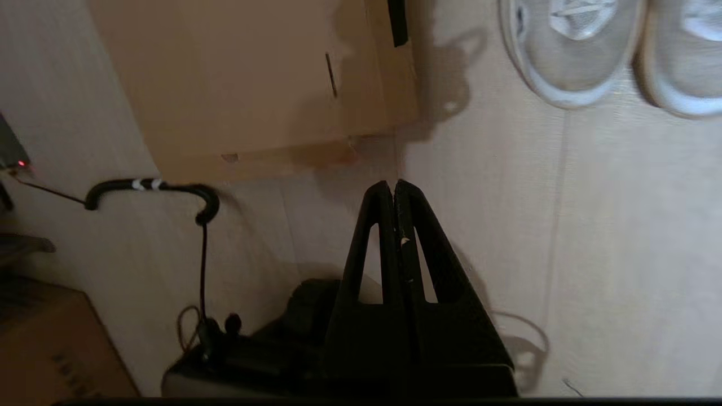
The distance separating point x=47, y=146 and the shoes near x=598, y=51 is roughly 1.063 metres.
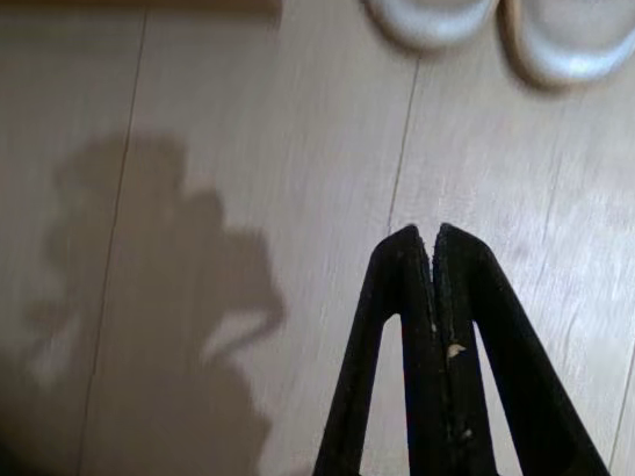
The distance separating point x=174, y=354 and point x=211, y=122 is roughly 0.179 metres.
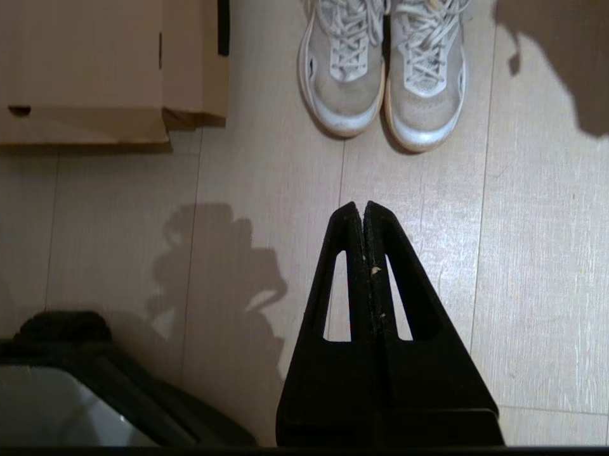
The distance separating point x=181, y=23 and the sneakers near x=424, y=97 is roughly 0.308 metres.
